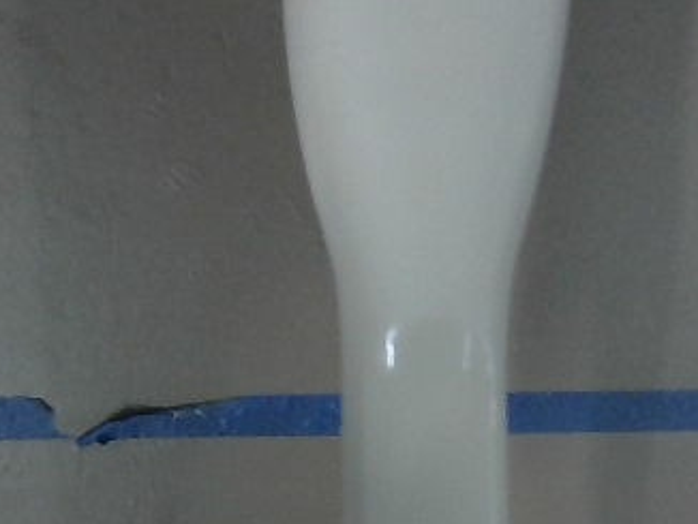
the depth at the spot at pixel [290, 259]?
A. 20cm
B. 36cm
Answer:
A
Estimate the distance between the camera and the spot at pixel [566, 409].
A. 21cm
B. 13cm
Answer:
A
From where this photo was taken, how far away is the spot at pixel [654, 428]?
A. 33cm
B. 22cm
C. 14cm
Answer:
B
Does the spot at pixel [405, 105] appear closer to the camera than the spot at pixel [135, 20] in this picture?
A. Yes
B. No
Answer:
A
